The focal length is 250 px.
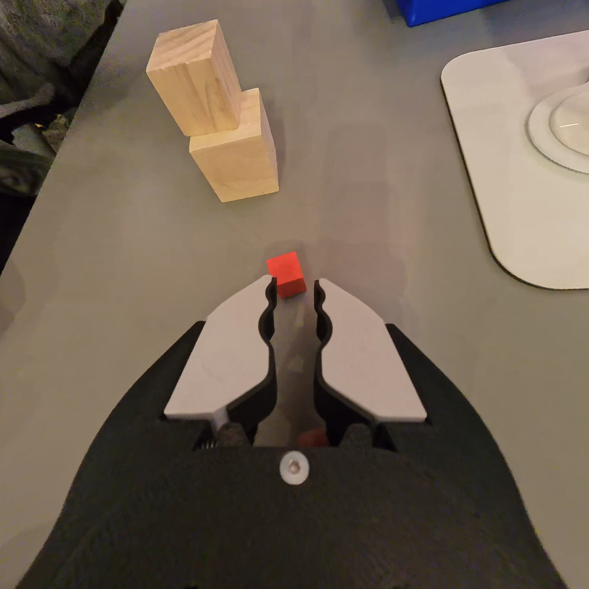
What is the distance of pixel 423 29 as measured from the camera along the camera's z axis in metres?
0.25

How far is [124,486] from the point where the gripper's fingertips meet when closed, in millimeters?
111

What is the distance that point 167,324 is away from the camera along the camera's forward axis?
17.9 centimetres

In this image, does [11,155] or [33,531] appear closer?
[33,531]

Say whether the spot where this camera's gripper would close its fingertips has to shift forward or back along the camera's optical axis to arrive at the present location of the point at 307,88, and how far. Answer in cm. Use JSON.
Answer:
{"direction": "forward", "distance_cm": 10.3}

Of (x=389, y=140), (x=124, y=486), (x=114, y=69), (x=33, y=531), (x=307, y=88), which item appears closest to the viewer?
(x=124, y=486)

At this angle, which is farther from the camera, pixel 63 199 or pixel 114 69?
pixel 114 69

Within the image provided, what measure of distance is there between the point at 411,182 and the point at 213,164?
14.8 cm

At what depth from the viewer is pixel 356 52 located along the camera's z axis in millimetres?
255

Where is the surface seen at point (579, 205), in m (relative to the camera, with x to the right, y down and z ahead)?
(0.178, -0.055, 0.154)

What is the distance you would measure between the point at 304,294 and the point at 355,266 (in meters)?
0.04

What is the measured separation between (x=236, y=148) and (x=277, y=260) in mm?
84

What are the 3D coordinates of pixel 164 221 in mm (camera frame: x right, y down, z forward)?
(-114, -64, 217)

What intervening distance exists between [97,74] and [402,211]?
449mm

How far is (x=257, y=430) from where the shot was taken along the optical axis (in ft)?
0.47

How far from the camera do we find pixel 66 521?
46 millimetres

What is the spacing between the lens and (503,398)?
0.422 ft

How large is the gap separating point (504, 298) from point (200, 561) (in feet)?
0.59

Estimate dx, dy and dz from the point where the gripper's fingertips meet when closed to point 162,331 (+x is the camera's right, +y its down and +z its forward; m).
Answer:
(-0.095, 0.034, 0.033)

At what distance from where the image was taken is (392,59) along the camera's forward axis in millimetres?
241

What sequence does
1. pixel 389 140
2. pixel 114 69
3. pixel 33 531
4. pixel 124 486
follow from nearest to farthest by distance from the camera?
pixel 124 486 → pixel 33 531 → pixel 389 140 → pixel 114 69

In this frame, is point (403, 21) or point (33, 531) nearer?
point (33, 531)

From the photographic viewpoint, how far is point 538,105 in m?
0.18

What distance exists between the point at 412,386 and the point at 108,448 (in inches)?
3.10

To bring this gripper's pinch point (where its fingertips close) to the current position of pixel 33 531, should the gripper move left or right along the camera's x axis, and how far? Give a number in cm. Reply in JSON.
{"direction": "left", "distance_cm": 15.2}

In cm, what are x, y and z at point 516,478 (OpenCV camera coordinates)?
(10.5, 8.7, 11.7)

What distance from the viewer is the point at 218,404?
0.07m
